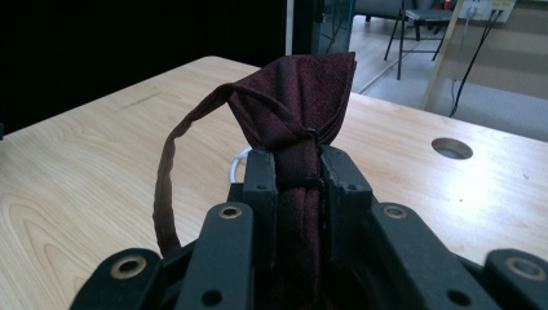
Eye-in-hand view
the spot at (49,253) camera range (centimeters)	25.9
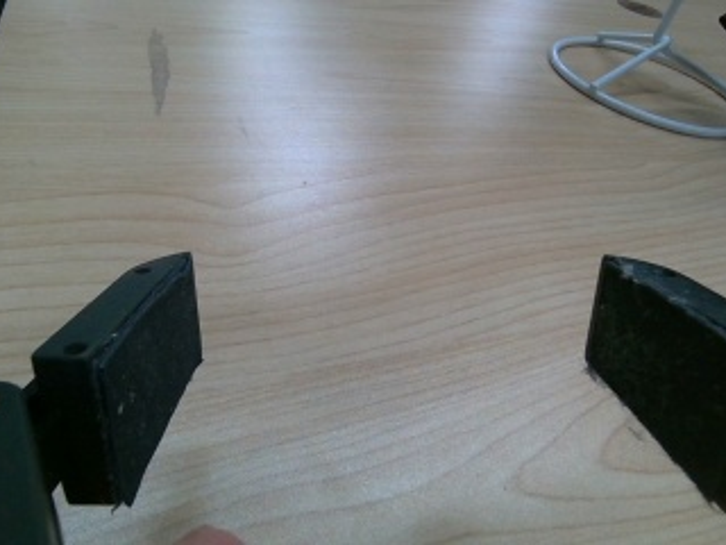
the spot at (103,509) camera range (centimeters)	10.2
